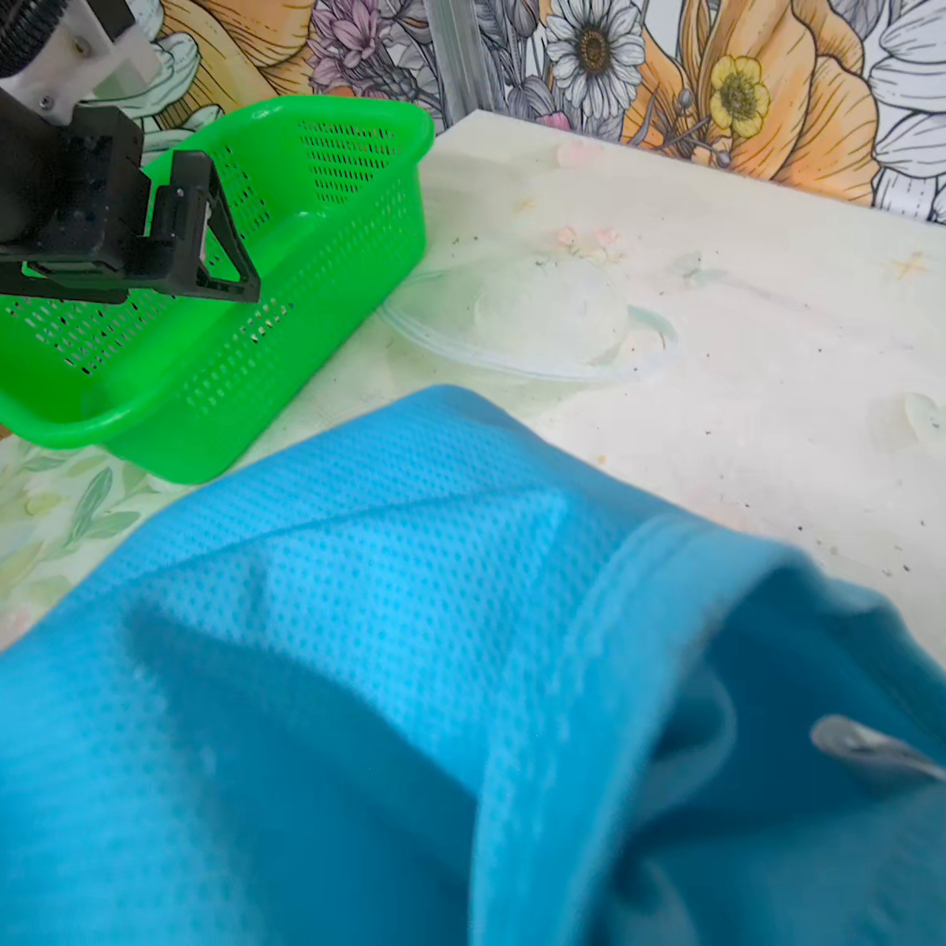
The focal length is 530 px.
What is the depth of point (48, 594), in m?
0.373
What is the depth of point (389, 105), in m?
0.454
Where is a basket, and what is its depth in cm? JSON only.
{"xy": [165, 379], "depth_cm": 31.9}
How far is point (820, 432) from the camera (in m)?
0.325
